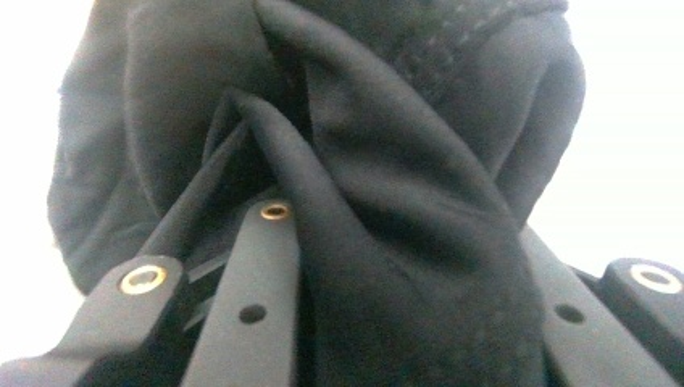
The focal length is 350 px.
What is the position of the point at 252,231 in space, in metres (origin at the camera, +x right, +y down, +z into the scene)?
(-0.020, 0.008, 0.078)

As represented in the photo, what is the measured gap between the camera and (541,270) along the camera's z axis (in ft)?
0.219

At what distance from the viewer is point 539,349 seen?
5.3 cm

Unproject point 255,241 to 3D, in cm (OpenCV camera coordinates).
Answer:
(-1.9, 1.0, 7.5)

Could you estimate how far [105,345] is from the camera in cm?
5.2

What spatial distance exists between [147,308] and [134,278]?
0.034 ft

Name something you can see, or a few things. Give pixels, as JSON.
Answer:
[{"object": "black garment", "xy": [363, 162]}]

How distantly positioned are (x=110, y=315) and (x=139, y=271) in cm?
1.1

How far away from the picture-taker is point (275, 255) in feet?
0.234

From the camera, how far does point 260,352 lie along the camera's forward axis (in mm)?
52

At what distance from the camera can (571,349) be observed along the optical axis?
2.03 inches

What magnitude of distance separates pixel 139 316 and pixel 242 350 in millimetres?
20

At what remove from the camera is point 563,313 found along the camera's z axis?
0.060 m

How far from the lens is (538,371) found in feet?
0.169
